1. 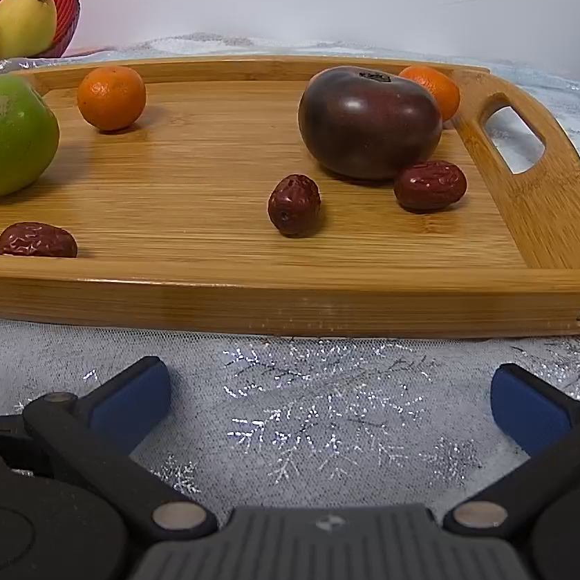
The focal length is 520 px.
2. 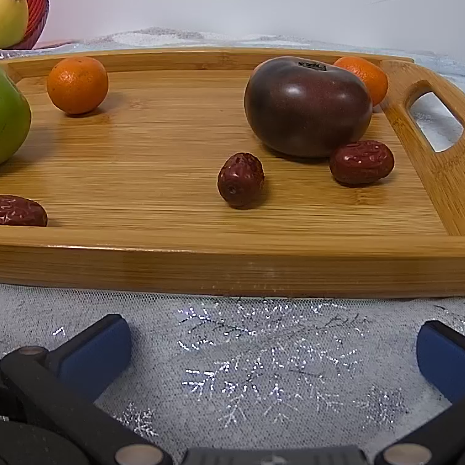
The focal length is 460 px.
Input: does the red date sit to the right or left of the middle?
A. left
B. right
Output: B.
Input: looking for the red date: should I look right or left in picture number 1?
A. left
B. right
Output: B.
